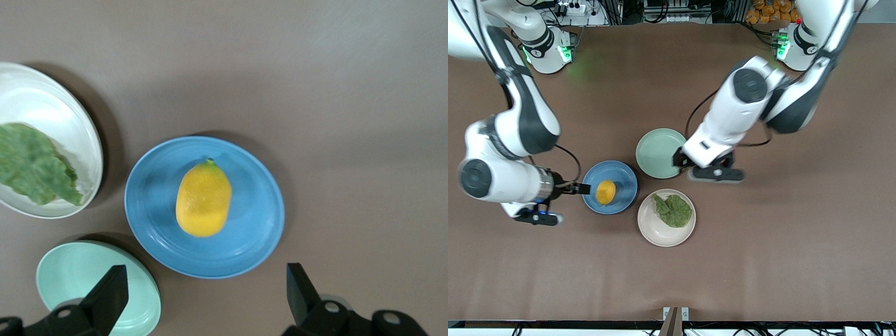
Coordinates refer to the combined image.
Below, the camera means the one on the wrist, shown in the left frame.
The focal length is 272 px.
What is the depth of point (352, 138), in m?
0.307
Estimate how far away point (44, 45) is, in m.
0.322
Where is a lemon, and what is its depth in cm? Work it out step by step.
Position in the image: (204, 198)
Edge pixels: (197, 237), (211, 159)
Size in pixels = √((211 − 197)² + (237 − 159)²) = 79 px
Actual size ≈ 8.8 cm
Distance from the camera = focal length × actual size / size in pixels = 272 × 8.8 / 79 = 30.3 cm
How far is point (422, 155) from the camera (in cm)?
30.1
